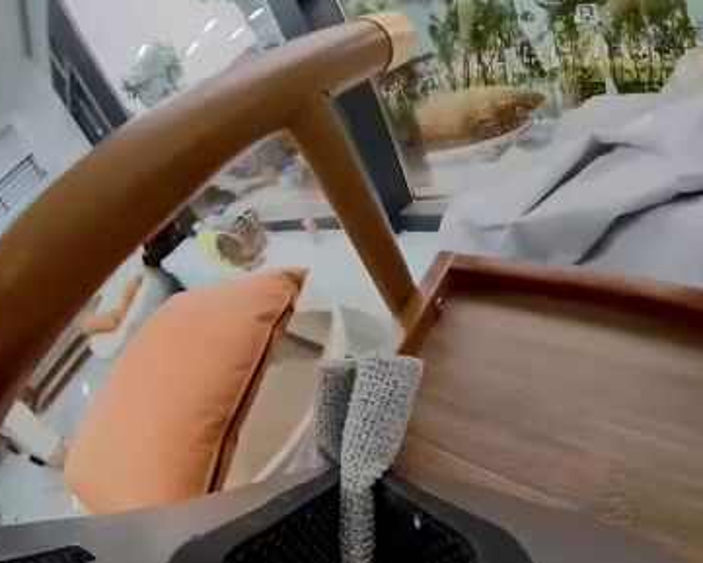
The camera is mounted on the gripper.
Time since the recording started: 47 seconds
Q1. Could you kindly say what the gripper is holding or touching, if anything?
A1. A grey woven cloth

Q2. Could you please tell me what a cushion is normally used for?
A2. It is normally used to make sitting or leaning more comfortable.

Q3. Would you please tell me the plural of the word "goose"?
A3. Geese

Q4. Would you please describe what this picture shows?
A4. A gripper is in front of a wooden tray-like surface and a curved wooden rail, with an orange cushion, grey fabric and large windows looking out on greenery.

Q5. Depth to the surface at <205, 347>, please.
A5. It's 429 millimetres away.

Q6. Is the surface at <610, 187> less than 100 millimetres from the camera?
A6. nope

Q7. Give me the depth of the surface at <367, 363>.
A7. 99 millimetres or so.

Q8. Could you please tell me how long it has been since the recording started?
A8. 47 seconds

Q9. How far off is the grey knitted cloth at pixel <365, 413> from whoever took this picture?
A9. Roughly 94 millimetres.

